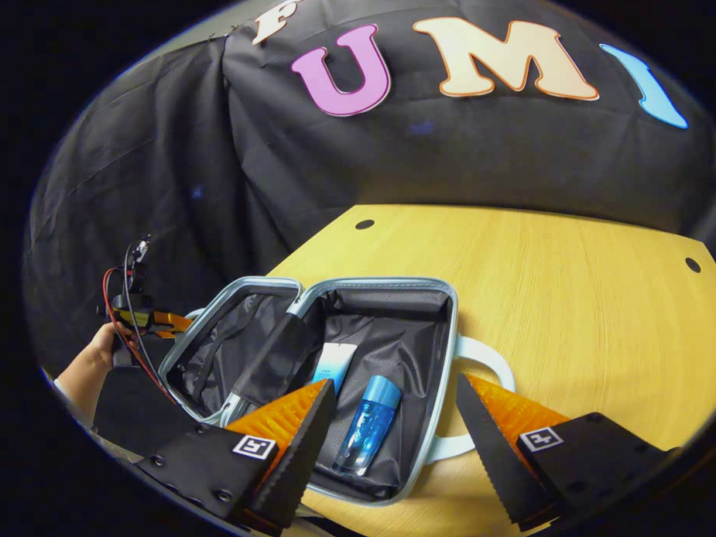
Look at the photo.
(1) What is the Euclidean distance between the blue bottle located at (366, 425) and the wooden table located at (578, 317), in m?
Solution: Looks like 0.345 metres.
(2) How much distance lies between the white-and-blue tube located at (333, 364) and the suitcase located at (392, 320), point to point, in m?
Solution: 0.117 metres or so.
(3) distance from the spot at (291, 166) to the spot at (357, 122), in m?
Solution: 0.305 metres or so.
(4) Find the distance between the white-and-blue tube located at (333, 364) and the camera. Report lengths in m.
Solution: Roughly 0.336 metres.
(5) am i right that the blue bottle located at (366, 425) is further from camera than the spot at (340, 347)
Solution: No
(6) Report the point-to-point distance between the spot at (340, 347) and the spot at (388, 214). Report lengths in m.
Solution: It's about 0.477 metres.
